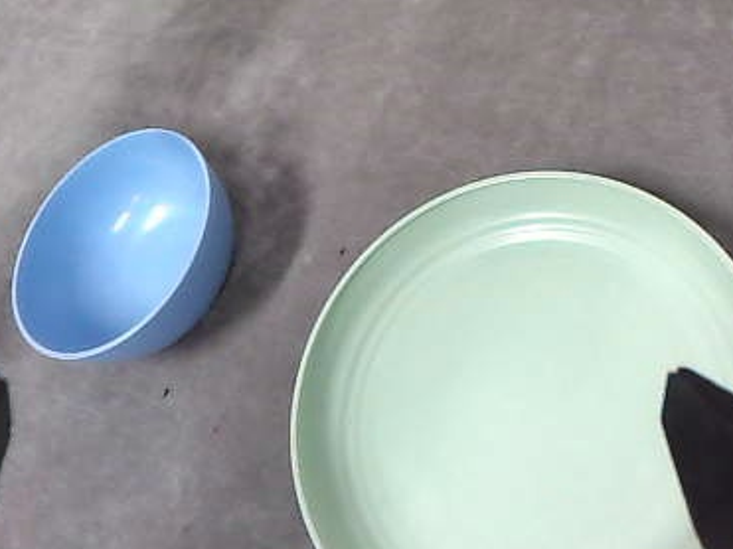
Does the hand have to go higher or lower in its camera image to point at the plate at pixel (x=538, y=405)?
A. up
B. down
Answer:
B.
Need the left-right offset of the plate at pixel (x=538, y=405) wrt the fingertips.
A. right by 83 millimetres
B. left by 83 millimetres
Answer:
A.
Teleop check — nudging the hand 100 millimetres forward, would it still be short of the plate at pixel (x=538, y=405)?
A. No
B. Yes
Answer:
B.
